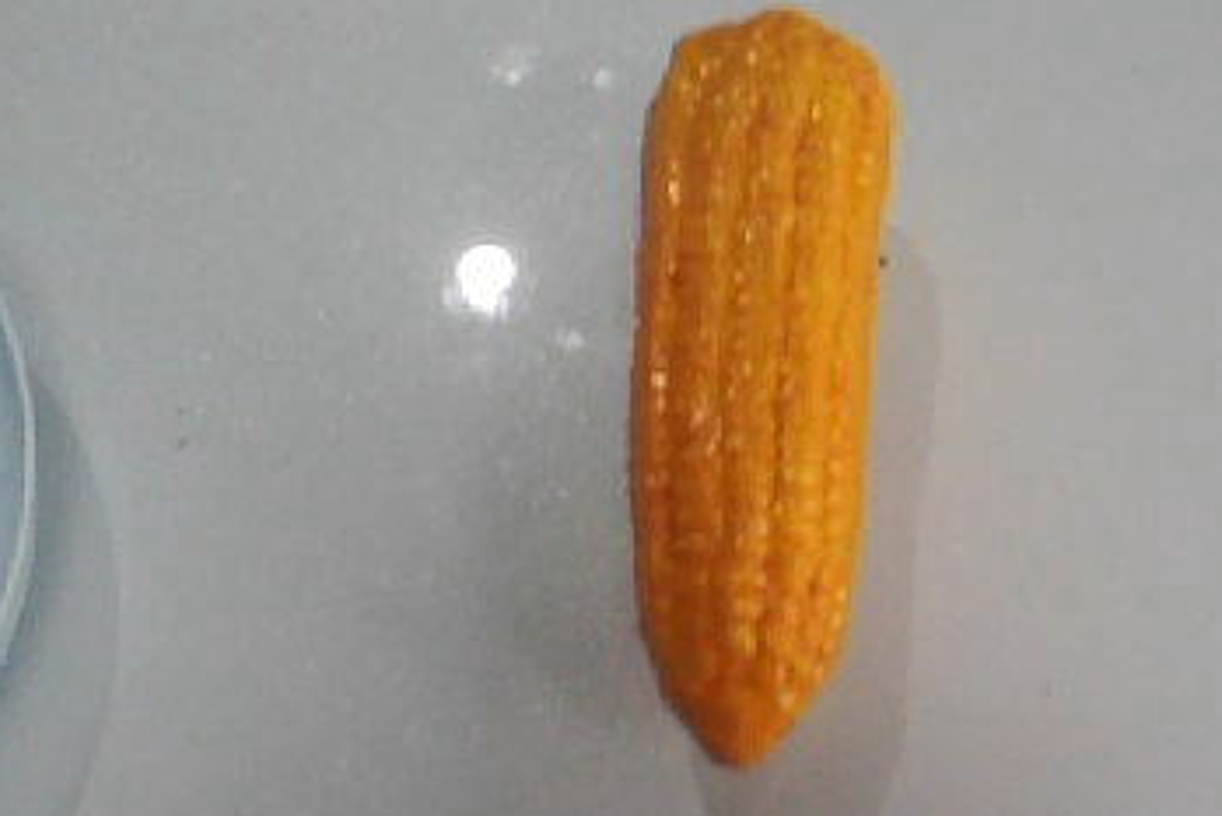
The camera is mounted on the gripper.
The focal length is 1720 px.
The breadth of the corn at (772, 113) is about forty-one millimetres.
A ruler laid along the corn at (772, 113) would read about one hundred thirty-seven millimetres.
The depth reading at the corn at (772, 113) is three hundred six millimetres.
